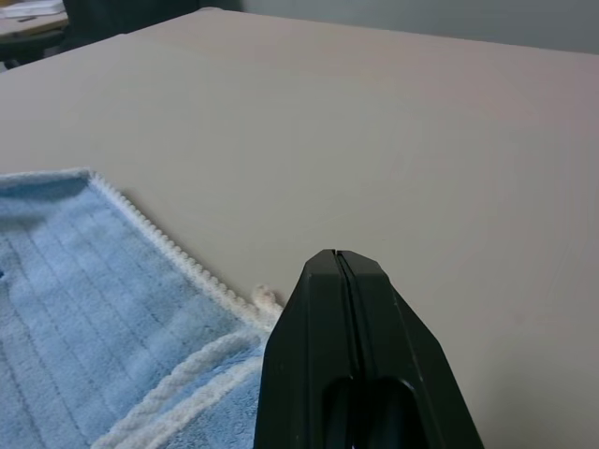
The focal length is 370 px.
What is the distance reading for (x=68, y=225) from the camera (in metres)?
0.232

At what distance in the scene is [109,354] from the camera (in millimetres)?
158

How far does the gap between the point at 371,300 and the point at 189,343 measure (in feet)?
0.360

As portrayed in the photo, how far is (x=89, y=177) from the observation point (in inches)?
10.68

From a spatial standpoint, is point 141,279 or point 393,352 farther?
point 141,279

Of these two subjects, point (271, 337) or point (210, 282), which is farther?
point (210, 282)

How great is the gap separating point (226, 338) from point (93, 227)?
0.428 ft

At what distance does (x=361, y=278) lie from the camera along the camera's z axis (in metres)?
0.073

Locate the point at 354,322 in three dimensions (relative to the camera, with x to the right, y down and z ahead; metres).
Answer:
(0.011, 0.018, 0.066)

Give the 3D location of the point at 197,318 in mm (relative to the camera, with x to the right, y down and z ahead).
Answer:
(-43, 42, 164)

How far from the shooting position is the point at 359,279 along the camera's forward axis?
0.240 feet

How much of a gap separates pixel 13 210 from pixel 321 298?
0.264m

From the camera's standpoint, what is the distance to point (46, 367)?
0.157 m

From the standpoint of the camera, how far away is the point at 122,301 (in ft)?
0.582

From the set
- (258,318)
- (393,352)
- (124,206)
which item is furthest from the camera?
(124,206)

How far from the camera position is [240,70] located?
42.3 cm

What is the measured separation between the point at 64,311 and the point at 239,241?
92 mm

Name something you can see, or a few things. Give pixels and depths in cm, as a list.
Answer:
- small white tag (267, 298): 17.0 cm
